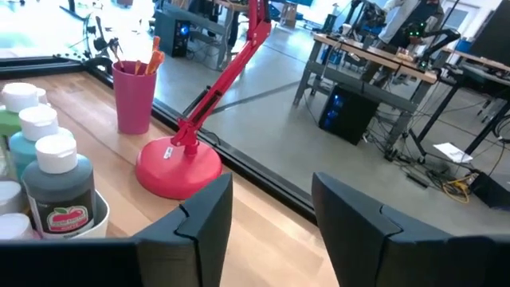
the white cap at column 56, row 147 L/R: Left.
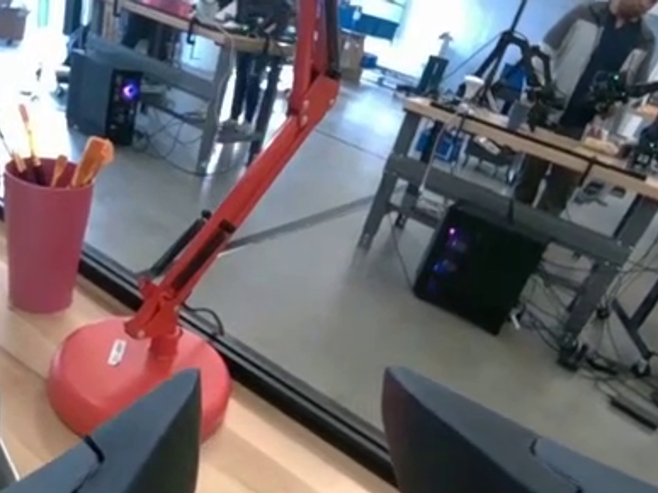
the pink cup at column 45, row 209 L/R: Left.
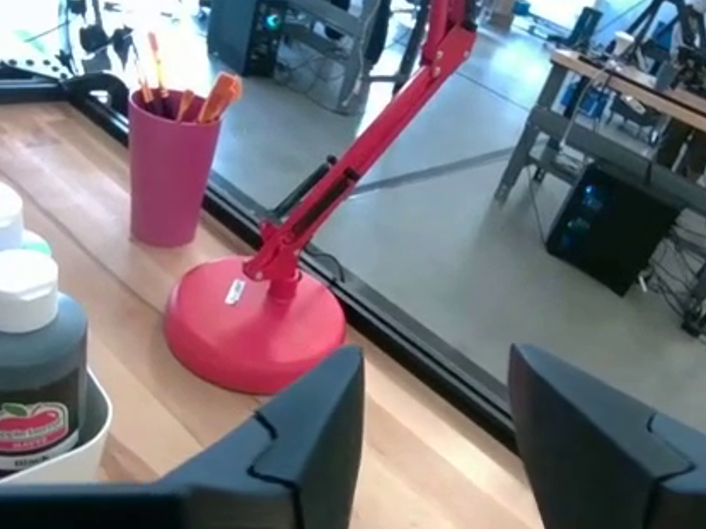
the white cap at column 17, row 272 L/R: Left.
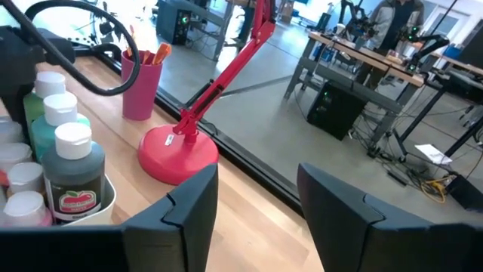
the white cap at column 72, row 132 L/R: Left.
